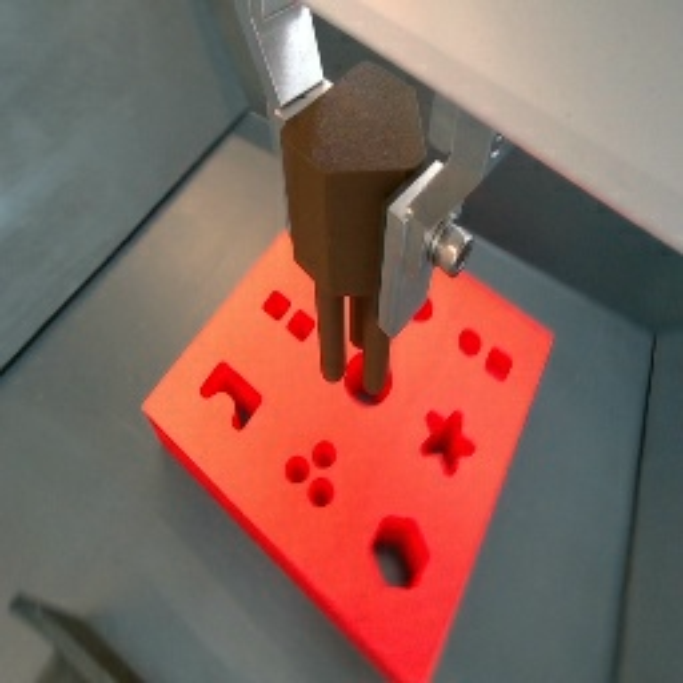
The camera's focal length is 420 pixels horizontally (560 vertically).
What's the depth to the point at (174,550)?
12.0 inches
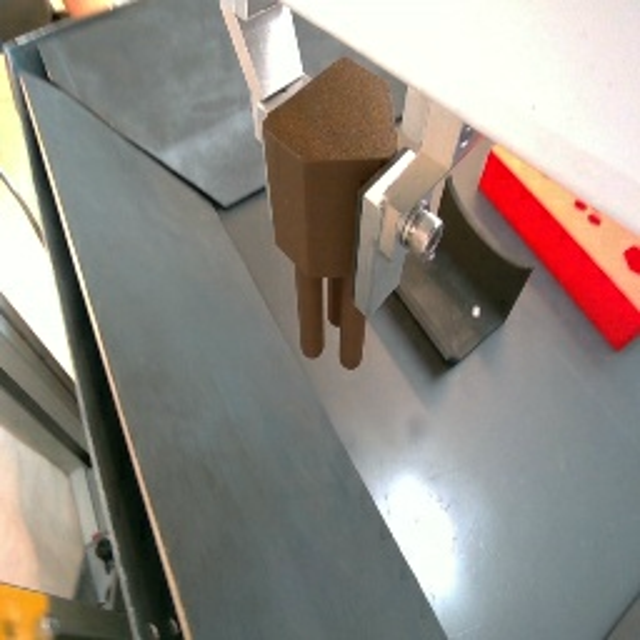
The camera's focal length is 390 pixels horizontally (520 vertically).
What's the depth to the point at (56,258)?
11.9 inches
